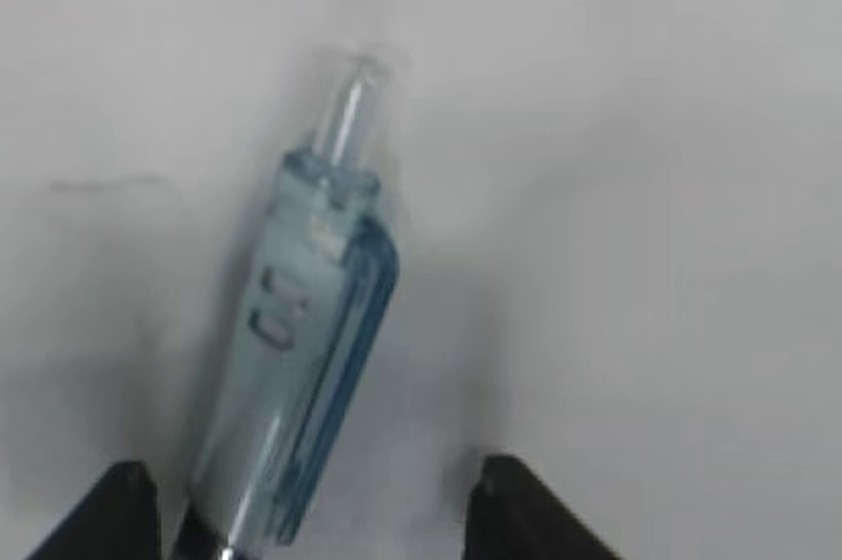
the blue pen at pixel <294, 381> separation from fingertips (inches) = 0.7
